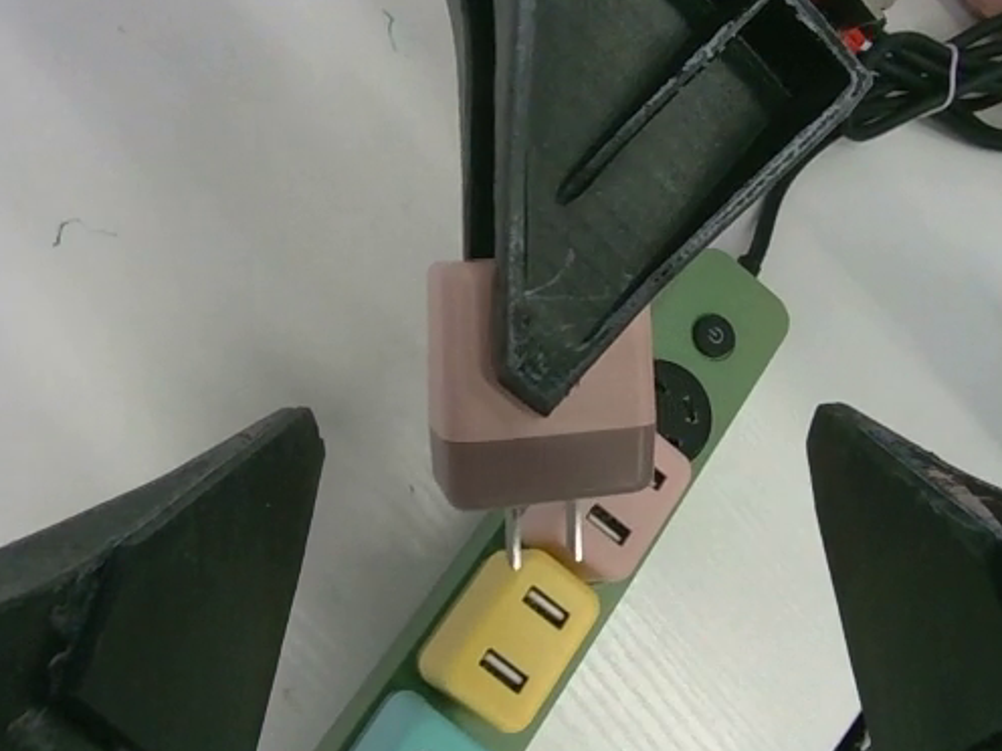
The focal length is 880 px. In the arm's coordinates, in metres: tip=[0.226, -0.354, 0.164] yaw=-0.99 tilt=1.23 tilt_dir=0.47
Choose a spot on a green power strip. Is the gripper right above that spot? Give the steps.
Green power strip: at (714, 287)
Spot straight below the gripper: (422, 515)
Offset right in the image: about 0.095 m
Offset up in the image: about 0.080 m
Image right, in the arm's axes = (cos(yaw), sin(yaw)) = (cos(-0.99), sin(-0.99)) = (0.549, -0.836)
Image up, in the arm's axes = (-sin(yaw), cos(yaw)) = (0.836, 0.549)
Move = offset right * image right + offset up * image up = 0.095 * (0.549, -0.836) + 0.080 * (0.836, 0.549) = (0.119, -0.035) m
New position = tip + move = (0.226, -0.354) + (0.119, -0.035) = (0.345, -0.389) m
Length of the move = sqrt(0.119^2 + (-0.035)^2) = 0.124 m
Lined up (within 0.02 m)? 0.124 >= 0.02, so no
